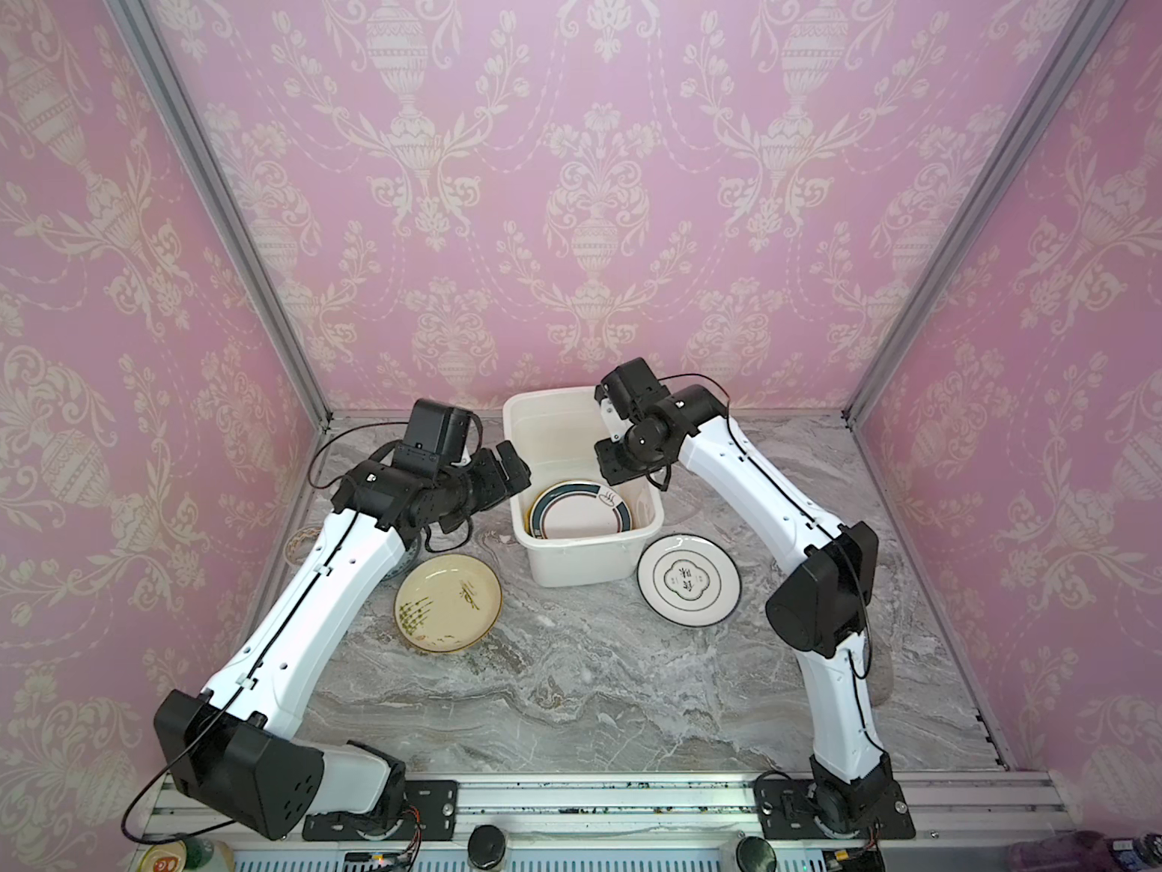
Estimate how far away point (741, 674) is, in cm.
87.6
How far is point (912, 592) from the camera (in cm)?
96.4
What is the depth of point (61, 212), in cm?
62.2
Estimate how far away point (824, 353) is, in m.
1.146
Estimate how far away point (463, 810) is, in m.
0.773
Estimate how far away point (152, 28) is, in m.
0.722
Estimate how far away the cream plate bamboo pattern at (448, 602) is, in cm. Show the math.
Endpoints: (391, 602), (505, 602)
Real size ≈ 19.3 cm
Size in the image = 505 - 391 = 114 px
Focal length ≈ 560 px
Distance = focal length * real size / size in the image = 560 * 19.3 / 114 = 94.8 cm
